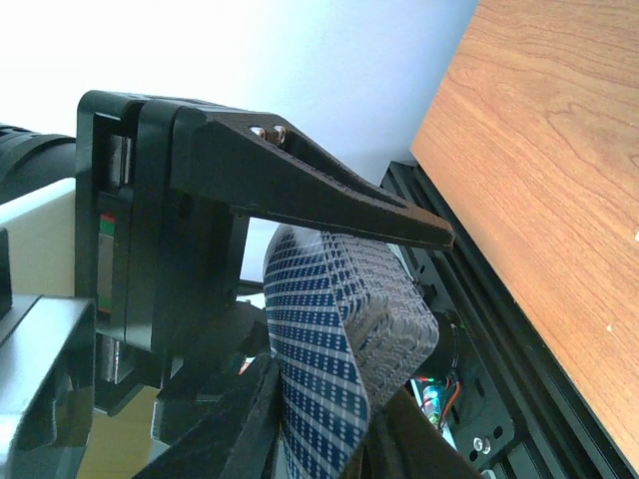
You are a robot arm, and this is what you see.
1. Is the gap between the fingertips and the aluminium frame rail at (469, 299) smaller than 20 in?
yep
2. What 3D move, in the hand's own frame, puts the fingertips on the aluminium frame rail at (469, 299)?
right 5.2 in, then down 5.3 in, then forward 9.1 in
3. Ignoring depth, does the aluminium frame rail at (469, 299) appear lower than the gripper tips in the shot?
nope
